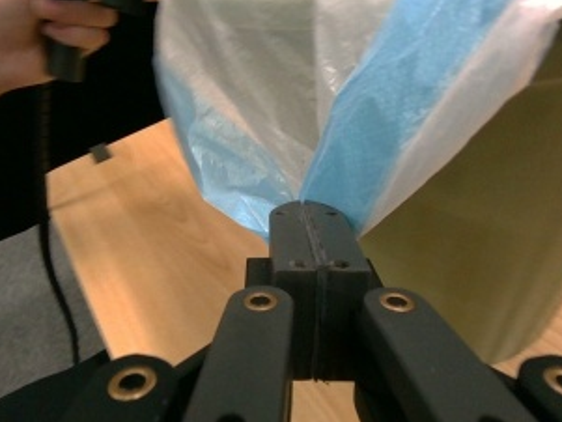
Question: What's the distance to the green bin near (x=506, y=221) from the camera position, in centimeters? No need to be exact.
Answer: 15

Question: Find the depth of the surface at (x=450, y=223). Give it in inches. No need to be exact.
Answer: 6

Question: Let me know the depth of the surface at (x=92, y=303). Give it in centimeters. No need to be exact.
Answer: 30

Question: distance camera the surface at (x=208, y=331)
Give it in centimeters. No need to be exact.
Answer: 27

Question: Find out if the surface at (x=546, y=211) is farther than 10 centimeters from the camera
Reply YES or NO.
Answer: YES

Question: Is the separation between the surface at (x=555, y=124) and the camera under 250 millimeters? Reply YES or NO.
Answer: YES

